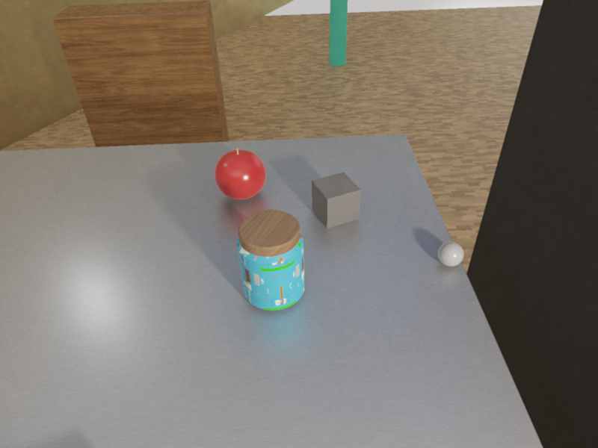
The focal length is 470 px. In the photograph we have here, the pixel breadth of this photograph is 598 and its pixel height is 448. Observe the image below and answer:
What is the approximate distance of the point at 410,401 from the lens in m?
0.491

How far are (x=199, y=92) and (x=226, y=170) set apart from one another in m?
1.322

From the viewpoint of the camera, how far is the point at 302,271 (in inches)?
22.84

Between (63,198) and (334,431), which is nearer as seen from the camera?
(334,431)

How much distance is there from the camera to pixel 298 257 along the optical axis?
21.80 inches

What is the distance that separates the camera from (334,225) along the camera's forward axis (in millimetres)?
715

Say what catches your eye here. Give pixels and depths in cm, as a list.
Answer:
- ball [451, 254]: 62.3 cm
- jar [271, 259]: 53.4 cm
- cube [336, 199]: 68.5 cm

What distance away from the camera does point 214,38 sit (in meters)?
1.935

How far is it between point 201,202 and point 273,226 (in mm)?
259

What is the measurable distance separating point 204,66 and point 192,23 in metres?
0.163

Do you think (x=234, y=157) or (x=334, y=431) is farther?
(x=234, y=157)

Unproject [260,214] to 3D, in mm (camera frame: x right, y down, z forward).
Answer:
(-47, -11, 571)

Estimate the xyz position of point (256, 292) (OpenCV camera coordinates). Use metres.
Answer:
(-0.051, 0.083, 0.570)

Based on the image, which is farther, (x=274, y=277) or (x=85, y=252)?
(x=85, y=252)

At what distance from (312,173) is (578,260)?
1.461 feet

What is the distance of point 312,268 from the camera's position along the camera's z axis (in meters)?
0.648

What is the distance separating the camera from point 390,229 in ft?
2.321

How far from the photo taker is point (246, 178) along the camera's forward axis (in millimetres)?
727
